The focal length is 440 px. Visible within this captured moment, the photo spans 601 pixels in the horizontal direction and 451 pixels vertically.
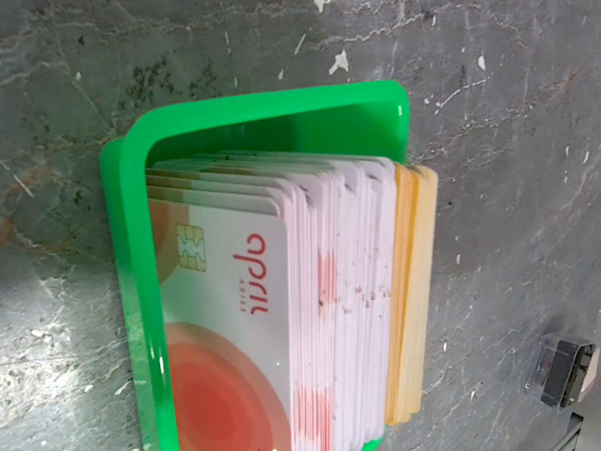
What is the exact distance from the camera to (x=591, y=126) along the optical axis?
0.40 meters

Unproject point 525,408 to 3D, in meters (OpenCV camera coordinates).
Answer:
(0.210, 0.164, 0.460)

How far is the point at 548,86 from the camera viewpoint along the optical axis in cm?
32.0

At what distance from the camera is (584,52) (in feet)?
1.14

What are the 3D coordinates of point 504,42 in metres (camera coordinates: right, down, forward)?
(0.109, -0.093, 0.266)

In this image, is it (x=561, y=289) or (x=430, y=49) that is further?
(x=561, y=289)

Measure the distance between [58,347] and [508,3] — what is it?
0.884ft

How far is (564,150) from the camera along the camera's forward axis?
0.37 m

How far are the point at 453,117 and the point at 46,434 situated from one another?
0.23 meters

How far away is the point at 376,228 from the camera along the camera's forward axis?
125 mm

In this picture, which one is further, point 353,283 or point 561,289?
point 561,289

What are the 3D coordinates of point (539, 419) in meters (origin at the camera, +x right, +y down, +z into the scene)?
(0.243, 0.190, 0.503)

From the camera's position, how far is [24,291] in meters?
0.11

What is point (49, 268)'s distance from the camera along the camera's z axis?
0.11 m

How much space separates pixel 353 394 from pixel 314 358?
0.087ft

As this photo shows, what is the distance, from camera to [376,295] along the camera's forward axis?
133mm

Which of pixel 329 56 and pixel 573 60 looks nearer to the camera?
pixel 329 56

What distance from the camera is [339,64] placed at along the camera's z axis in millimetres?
177

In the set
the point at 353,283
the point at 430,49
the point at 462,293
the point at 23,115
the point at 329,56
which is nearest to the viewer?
the point at 23,115

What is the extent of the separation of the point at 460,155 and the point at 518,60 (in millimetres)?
69

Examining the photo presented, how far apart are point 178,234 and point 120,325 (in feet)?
0.15

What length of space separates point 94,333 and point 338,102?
9.6cm

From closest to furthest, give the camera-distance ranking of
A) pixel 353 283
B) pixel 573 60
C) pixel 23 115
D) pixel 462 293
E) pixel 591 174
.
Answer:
pixel 23 115 < pixel 353 283 < pixel 462 293 < pixel 573 60 < pixel 591 174
